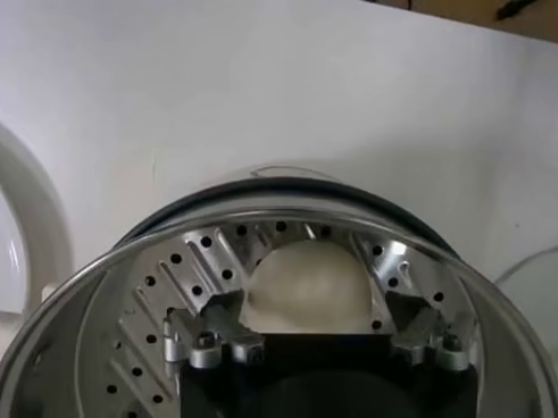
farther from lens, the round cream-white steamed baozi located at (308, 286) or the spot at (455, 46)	spot at (455, 46)
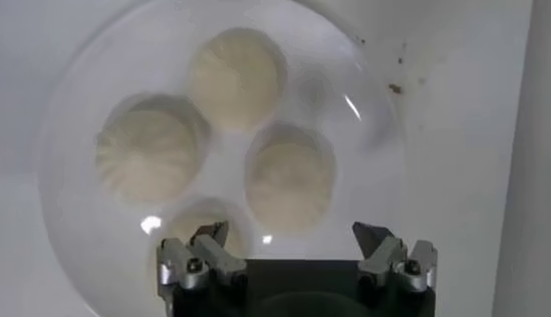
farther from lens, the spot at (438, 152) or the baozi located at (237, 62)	spot at (438, 152)
